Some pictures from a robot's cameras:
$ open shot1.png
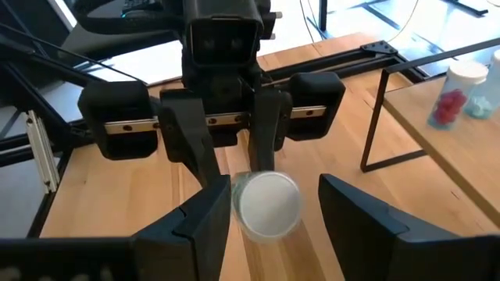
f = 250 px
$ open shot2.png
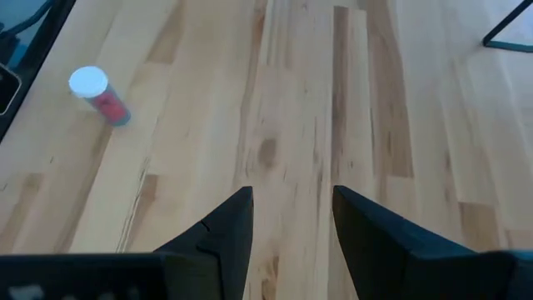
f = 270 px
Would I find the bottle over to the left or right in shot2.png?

Left.

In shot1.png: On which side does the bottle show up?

Right.

